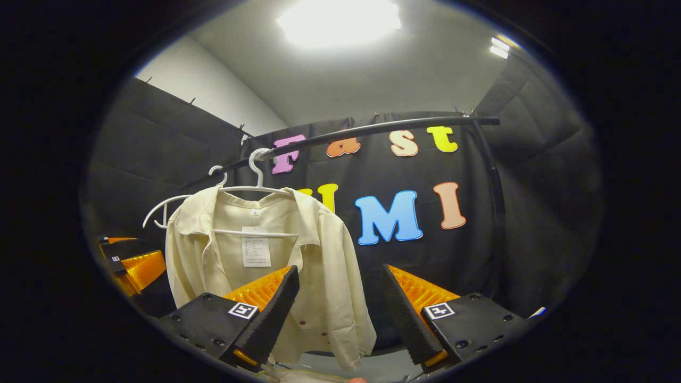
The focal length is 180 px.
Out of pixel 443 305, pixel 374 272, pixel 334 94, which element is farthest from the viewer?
pixel 334 94

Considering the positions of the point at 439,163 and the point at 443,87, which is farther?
the point at 443,87

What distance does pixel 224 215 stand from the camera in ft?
0.883

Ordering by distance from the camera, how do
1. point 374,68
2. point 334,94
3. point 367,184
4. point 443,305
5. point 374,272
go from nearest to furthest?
1. point 443,305
2. point 374,272
3. point 367,184
4. point 374,68
5. point 334,94

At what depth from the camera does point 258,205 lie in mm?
333

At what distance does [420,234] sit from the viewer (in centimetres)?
80.8

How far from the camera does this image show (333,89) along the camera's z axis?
1.830 metres

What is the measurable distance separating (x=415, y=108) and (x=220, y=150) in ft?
8.274

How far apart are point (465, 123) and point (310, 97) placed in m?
2.352

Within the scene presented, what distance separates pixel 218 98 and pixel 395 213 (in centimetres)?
223.8

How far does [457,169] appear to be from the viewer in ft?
2.838

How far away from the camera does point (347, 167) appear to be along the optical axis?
1.025 meters

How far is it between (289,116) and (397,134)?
6.747 ft

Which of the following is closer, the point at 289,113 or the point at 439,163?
the point at 439,163

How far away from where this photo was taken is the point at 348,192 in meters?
0.970

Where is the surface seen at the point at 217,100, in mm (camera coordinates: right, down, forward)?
(-1435, -1236, 1262)

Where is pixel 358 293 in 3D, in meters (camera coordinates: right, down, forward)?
(0.038, 0.258, 0.334)

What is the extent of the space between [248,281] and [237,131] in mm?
1452

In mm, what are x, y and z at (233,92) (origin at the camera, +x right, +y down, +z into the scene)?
(-1364, -1461, 1430)

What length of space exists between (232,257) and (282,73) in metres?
2.276

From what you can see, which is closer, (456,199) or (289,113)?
(456,199)

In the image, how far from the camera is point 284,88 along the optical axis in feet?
5.728

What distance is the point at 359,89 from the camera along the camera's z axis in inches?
72.35
